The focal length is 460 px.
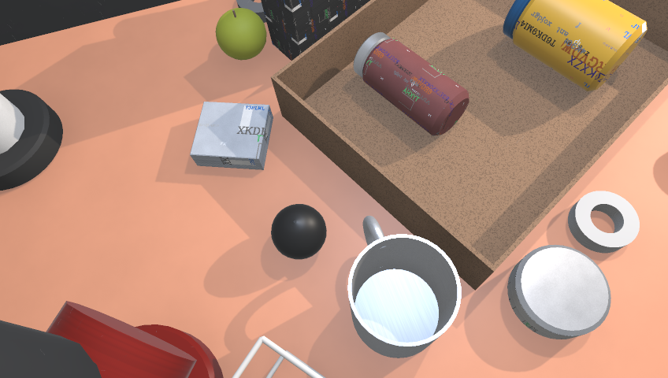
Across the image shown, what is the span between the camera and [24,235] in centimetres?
51.7

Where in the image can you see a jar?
(410, 83)

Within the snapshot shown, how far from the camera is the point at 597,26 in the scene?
482mm

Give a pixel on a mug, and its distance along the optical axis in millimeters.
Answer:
(402, 292), 460 millimeters

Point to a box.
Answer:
(232, 135)

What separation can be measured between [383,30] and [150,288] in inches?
16.44

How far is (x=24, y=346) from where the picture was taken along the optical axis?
0.247 m

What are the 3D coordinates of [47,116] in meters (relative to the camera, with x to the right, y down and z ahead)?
(-0.342, -0.087, 0.546)

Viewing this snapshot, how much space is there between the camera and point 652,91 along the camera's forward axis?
0.541 meters

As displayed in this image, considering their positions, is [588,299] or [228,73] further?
[228,73]

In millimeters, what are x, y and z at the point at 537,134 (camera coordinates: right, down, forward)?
(235, -63, 527)

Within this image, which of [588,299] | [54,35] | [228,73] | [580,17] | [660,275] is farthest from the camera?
[54,35]

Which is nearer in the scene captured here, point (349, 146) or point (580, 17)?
point (349, 146)

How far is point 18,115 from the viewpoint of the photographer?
20.97 inches

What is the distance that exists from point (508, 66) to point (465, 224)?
221 millimetres

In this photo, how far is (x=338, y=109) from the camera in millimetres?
559

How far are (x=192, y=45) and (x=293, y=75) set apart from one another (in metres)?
0.192

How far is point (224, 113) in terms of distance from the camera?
1.760 ft

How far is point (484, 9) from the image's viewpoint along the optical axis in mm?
611

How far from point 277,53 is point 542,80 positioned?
33.5 cm
